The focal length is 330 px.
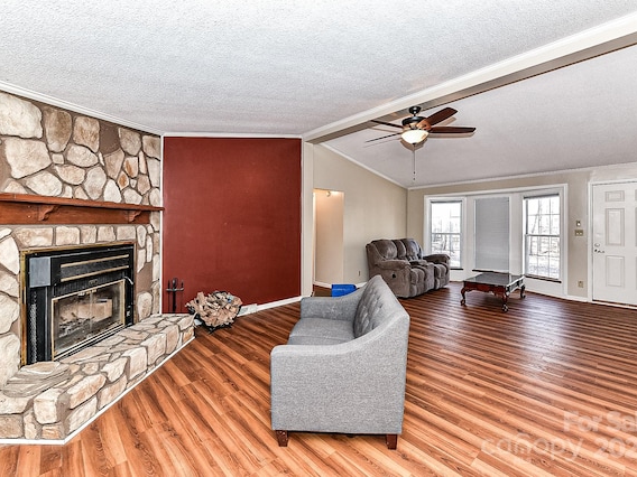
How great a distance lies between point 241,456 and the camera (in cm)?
185

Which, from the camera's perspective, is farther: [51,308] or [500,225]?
[500,225]

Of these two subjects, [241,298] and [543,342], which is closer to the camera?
[543,342]

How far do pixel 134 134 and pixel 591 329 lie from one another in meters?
5.91

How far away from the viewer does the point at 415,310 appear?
4.95 metres

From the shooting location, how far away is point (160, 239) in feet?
13.5

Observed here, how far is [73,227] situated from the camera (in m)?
2.86

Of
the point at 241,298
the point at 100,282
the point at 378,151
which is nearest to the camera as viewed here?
the point at 100,282

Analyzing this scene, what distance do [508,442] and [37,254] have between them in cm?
350

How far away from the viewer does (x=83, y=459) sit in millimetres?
1836

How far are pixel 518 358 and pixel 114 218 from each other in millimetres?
4212

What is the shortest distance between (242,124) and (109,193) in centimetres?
170

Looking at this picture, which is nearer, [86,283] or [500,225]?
[86,283]

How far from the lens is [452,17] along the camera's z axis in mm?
2023

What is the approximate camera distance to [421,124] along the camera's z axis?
11.2ft

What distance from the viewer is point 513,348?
342 cm

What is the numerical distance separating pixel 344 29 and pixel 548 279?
600 centimetres

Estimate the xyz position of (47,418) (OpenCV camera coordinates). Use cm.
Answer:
(-162, 108, 198)

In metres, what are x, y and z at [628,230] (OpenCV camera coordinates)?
(4.80, -0.13, 5.04)

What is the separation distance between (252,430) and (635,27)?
357 cm

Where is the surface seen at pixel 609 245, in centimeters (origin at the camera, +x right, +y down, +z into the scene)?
(467, 12, 524)

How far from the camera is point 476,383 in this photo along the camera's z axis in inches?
105

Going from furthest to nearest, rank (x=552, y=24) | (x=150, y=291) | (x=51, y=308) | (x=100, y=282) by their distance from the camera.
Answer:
1. (x=150, y=291)
2. (x=100, y=282)
3. (x=51, y=308)
4. (x=552, y=24)
